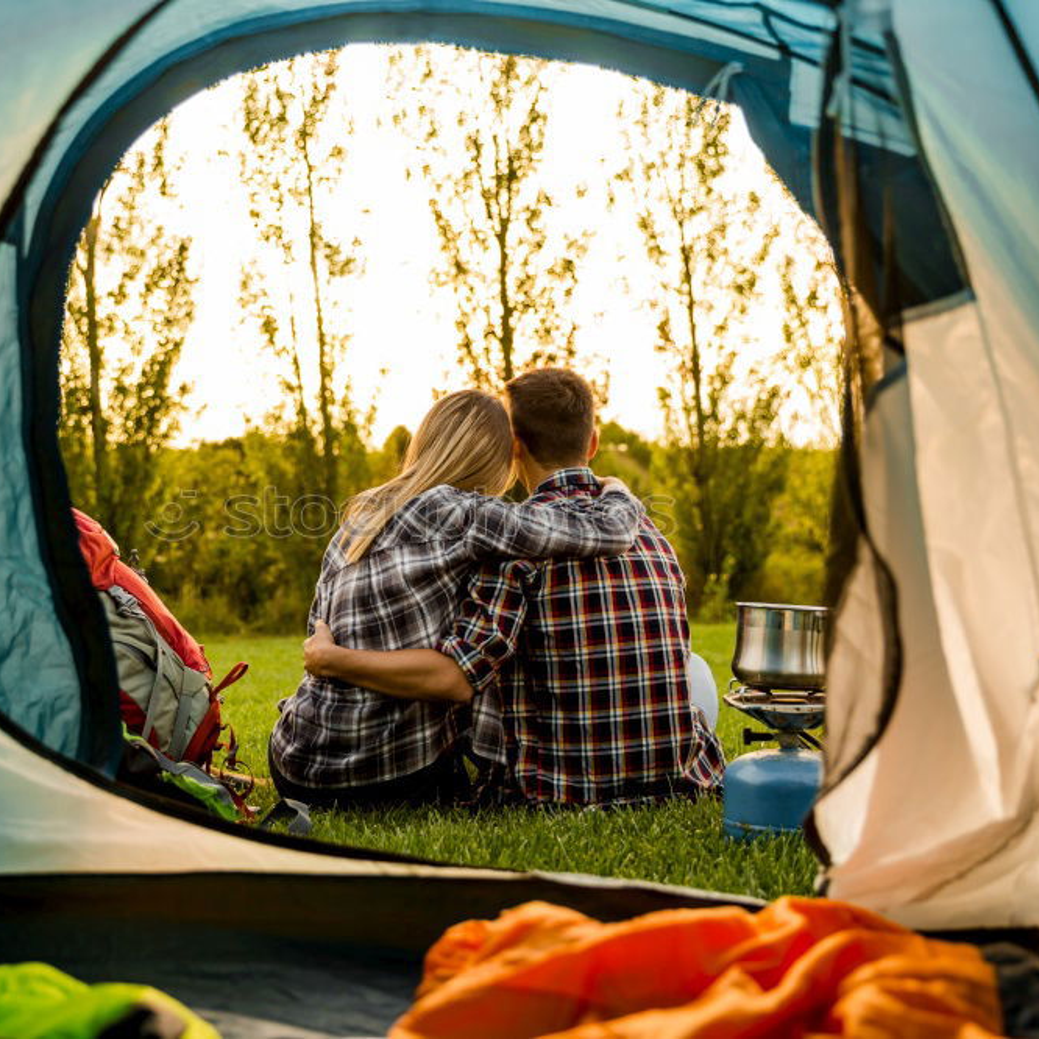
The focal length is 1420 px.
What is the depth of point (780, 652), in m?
2.506
